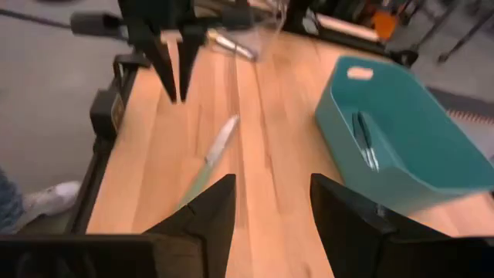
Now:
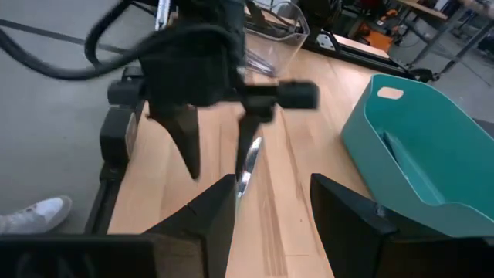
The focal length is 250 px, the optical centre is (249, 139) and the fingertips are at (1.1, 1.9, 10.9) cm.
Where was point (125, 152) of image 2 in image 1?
[112, 127]
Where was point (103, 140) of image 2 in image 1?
[93, 118]
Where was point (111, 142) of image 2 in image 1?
[100, 119]
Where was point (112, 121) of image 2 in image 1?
[99, 101]
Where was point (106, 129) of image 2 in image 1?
[94, 108]
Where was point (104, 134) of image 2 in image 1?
[93, 113]
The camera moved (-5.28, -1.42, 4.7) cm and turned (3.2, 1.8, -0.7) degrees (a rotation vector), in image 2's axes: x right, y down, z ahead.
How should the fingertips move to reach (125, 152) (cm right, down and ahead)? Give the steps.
In image 1: (112, 127)
Lens distortion: small
With the camera's turn undone = (112, 127) rotated by (-3.2, -1.8, 0.7) degrees = (102, 139)
Parallax in x = 102 - 125 = -23 px
Pixels from centre = 102 - 249 = -147 px
Depth = (focal length · move right - pixels from centre · move ahead) / parallax = (250 · (-5.28) - (-147) · 4.7) / (-23) = (-1320 - (-690.9)) / (-23) = -629.1 / (-23) = 27.4 cm
Right of the camera = (x - centre x) · depth / focal length = (125 - 249) · 27.4 / 250 = -13.6 cm
Down from the camera = (y - centre y) · depth / focal length = (152 - 139) · 27.4 / 250 = 1.4 cm
From the fingertips = (right, down, depth) - fingertips = (-13.6, 1.4, 27.4) - (1.1, 1.9, 10.9) = (-14.7, -0.5, 16.5) cm
If I closed now, would that point be between the fingertips? no
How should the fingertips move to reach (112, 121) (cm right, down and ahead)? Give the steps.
In image 1: (99, 101)
Lens distortion: small
With the camera's turn undone = (99, 101) rotated by (-3.2, -1.8, 0.7) degrees = (90, 113)
Parallax in x = 90 - 112 = -22 px
Pixels from centre = 90 - 249 = -159 px
Depth = (focal length · move right - pixels from centre · move ahead) / parallax = (250 · (-5.28) - (-159) · 4.7) / (-22) = (-1320 - (-747.3)) / (-22) = -572.7 / (-22) = 26.0 cm
Right of the camera ≈ -14.4 cm
Down from the camera ≈ -1.9 cm
From the fingertips = (right, down, depth) - fingertips = (-14.4, -1.9, 26.0) - (1.1, 1.9, 10.9) = (-15.5, -3.8, 15.1) cm
If I closed now, would that point be between the fingertips? no
